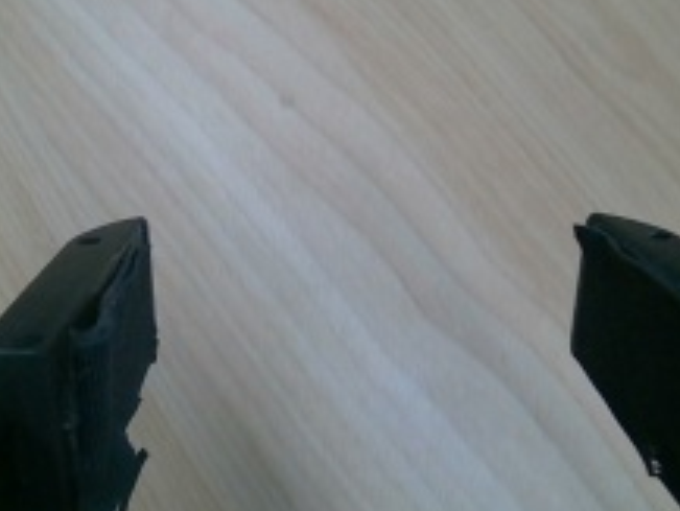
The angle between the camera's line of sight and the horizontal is 63°.
